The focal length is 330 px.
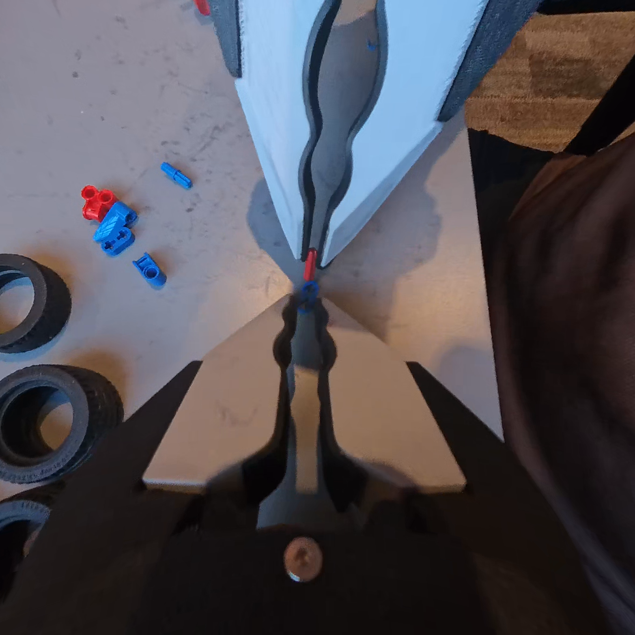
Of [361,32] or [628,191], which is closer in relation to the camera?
[628,191]

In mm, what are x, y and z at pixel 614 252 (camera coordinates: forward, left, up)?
(145, -127, 28)

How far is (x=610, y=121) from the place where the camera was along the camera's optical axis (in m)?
0.363

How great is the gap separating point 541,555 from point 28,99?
273mm

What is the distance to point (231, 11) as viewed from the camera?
0.292 feet

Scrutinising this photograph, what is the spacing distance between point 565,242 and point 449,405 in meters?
0.141

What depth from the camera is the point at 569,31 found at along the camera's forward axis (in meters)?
1.123

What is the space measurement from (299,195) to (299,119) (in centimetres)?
2.3

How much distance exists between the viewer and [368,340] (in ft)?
0.341

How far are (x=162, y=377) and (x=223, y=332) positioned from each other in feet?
0.110

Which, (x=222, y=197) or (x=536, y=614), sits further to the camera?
(x=222, y=197)

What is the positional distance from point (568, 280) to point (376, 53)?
0.161 m

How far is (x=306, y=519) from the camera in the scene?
0.133 m

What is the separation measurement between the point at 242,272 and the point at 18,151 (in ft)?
0.436

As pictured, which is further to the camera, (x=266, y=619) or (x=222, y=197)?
(x=222, y=197)

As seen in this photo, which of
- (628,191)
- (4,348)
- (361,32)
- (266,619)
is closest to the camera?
(266,619)

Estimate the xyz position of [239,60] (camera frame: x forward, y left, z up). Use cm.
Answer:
(9.5, 2.3, 7.3)

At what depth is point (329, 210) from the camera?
11.6 cm

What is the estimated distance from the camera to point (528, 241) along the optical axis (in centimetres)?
19.7

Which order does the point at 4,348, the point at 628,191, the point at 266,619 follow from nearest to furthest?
the point at 266,619 → the point at 4,348 → the point at 628,191

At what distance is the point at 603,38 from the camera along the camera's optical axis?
1122mm

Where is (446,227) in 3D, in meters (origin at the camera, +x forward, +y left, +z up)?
(0.169, -0.064, 0.045)

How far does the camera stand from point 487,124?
3.337 ft
